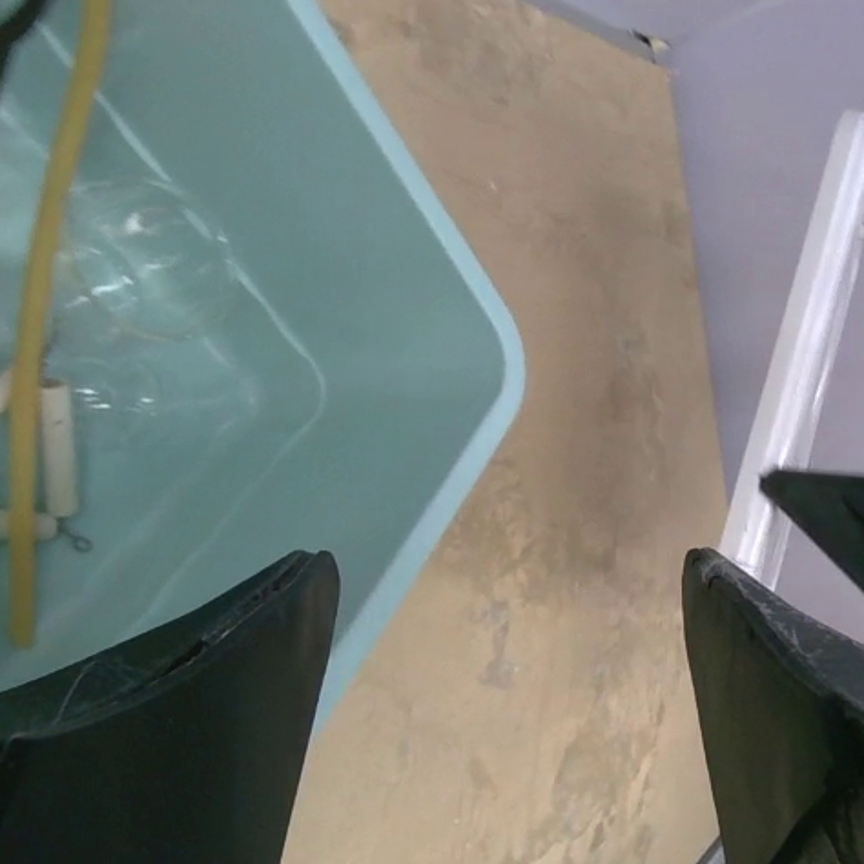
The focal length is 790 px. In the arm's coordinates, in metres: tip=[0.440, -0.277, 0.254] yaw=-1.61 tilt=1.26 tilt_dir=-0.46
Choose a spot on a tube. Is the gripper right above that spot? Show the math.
Tube: at (17, 531)
Spot straight below the gripper: (42, 583)
Gap right in the image ≈ -0.015 m
Gap up in the image ≈ 0.017 m
Image right, in the arm's axes = (cos(yaw), sin(yaw)) = (cos(-1.61), sin(-1.61)) = (-0.039, -0.999)
Image up, in the arm's axes = (-sin(yaw), cos(yaw)) = (0.999, -0.039)
Move = gap right * image right + gap up * image up = -0.015 * (-0.039, -0.999) + 0.017 * (0.999, -0.039) = (0.018, 0.014) m
New position = tip + move = (0.440, -0.277) + (0.018, 0.014) = (0.458, -0.263) m
Distance to move = sqrt(0.018^2 + 0.014^2) = 0.023 m
Lined up (within 0.02 m)? 0.023 >= 0.02, so no
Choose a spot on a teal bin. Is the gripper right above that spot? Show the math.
Teal bin: at (296, 427)
Spot straight below the gripper: (42, 583)
Gap right in the image ≈ 0.086 m
Gap up in the image ≈ 0.071 m
Image right, in the arm's axes = (cos(yaw), sin(yaw)) = (cos(-1.61), sin(-1.61)) = (-0.039, -0.999)
Image up, in the arm's axes = (-sin(yaw), cos(yaw)) = (0.999, -0.039)
Move = gap right * image right + gap up * image up = 0.086 * (-0.039, -0.999) + 0.071 * (0.999, -0.039) = (0.068, -0.089) m
New position = tip + move = (0.440, -0.277) + (0.068, -0.089) = (0.508, -0.366) m
Distance to move = sqrt(0.068^2 + (-0.089)^2) = 0.112 m
Lined up (within 0.02 m)? 0.112 >= 0.02, so no
